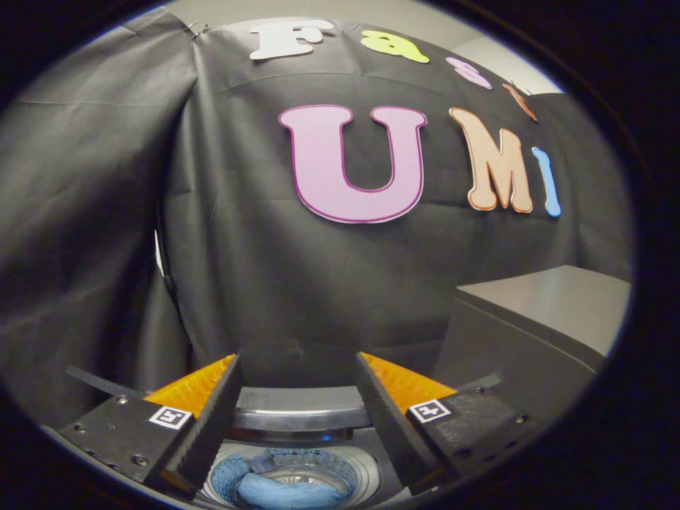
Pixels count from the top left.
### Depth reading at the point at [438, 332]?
around 0.512 m

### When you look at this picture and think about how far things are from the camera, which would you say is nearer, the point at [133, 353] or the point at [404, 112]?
the point at [133, 353]

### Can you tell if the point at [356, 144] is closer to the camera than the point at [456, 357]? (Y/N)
N

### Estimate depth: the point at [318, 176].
around 0.421 m

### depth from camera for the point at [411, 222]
around 0.457 m

